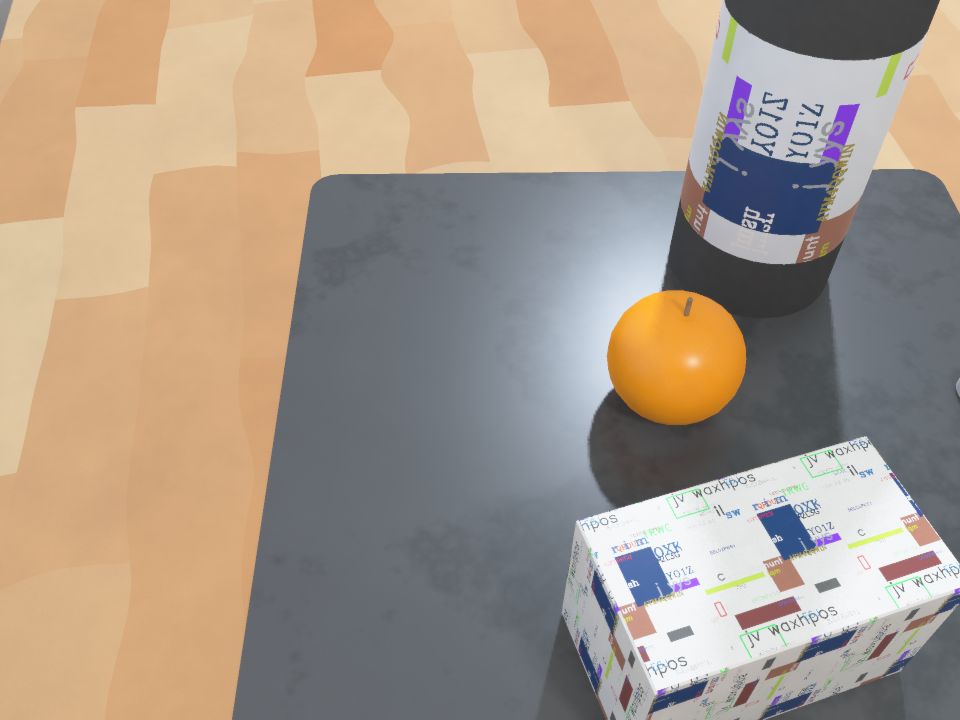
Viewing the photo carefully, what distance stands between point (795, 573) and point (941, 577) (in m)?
0.050

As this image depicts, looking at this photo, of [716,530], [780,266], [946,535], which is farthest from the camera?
[780,266]

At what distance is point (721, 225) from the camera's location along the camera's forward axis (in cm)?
47.1

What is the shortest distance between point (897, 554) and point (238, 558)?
0.265 metres

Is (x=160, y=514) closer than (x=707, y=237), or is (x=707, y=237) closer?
(x=160, y=514)

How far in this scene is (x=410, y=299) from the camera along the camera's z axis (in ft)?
1.680

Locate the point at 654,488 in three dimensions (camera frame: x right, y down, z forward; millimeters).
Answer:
(80, 59, 435)

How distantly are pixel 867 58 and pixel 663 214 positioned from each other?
0.183 meters

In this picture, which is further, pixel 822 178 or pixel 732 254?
pixel 732 254

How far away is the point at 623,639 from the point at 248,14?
56.6 centimetres

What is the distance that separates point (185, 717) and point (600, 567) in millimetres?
175

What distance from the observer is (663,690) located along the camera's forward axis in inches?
11.72

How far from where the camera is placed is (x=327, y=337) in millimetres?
494

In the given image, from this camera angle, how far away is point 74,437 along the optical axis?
17.82 inches

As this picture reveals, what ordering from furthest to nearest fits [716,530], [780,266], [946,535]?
[780,266] → [946,535] → [716,530]

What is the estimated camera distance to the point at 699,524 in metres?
0.336

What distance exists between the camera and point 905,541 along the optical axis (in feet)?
1.089

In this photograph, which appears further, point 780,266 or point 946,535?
point 780,266

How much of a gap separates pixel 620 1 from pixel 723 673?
55.7 centimetres

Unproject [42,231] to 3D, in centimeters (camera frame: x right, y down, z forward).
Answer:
(-25.4, -7.5, 54.7)

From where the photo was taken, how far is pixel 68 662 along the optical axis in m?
0.381

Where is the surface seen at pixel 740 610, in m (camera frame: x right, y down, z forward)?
(0.087, 0.084, 0.315)

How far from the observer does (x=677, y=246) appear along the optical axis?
515 mm
